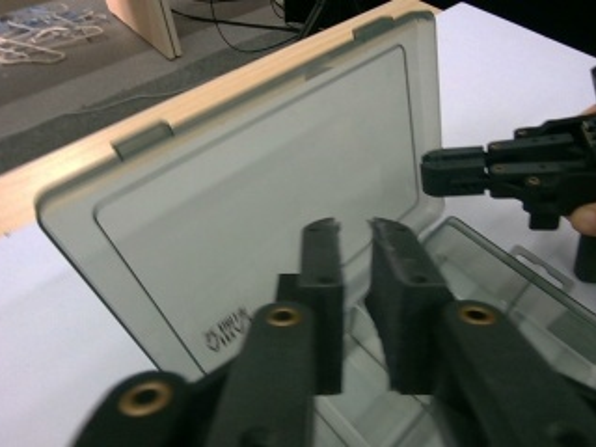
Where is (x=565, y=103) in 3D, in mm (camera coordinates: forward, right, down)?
(411, 285, -128)

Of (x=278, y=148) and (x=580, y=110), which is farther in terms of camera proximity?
(x=580, y=110)

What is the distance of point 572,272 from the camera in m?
0.29

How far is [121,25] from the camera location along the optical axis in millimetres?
1905

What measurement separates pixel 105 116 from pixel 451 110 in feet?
4.64

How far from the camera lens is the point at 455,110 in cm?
40.9

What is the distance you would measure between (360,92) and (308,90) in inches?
1.34

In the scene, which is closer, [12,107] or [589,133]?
[589,133]

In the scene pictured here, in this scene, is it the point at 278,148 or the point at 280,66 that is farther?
the point at 280,66

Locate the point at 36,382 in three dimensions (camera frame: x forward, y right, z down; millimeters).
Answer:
(253, -158, 96)

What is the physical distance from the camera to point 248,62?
1705mm

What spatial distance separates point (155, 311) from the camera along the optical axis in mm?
178

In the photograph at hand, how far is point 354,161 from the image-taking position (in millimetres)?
223

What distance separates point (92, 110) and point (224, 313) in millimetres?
1573

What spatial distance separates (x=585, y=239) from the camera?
0.804ft

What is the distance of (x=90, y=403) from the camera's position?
245 millimetres

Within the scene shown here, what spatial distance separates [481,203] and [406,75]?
158 millimetres
